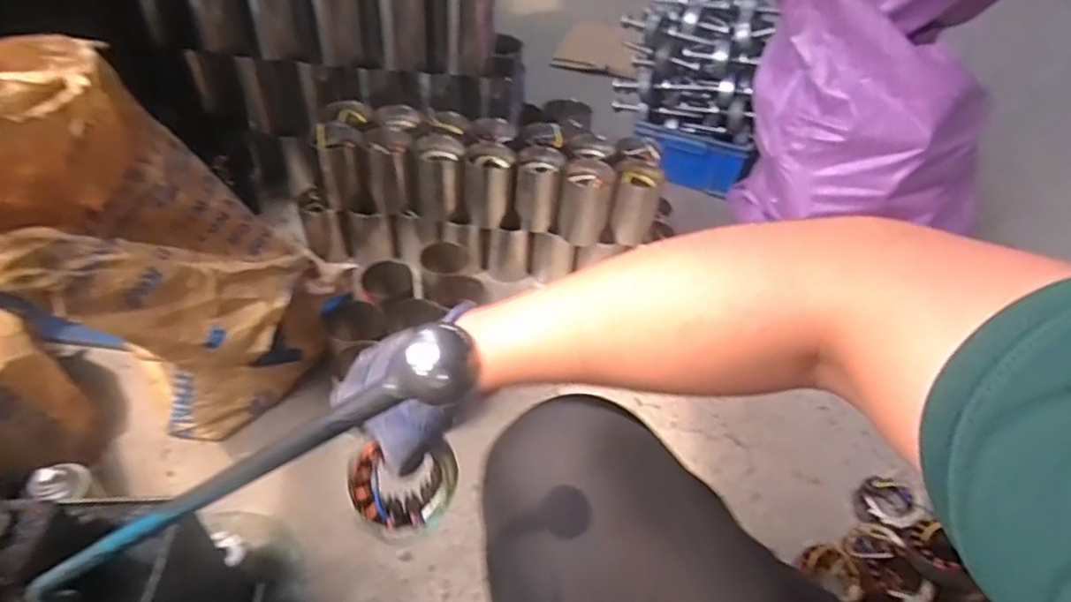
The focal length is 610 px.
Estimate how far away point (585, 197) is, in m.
1.104
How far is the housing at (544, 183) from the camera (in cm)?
115.7
